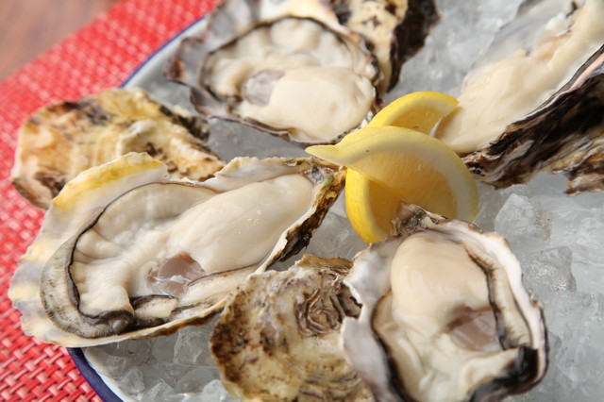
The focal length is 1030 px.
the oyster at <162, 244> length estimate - 11.4 cm
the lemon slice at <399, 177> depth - 32.6 cm
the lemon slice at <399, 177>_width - 3.5 cm
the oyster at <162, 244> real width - 5.8 cm
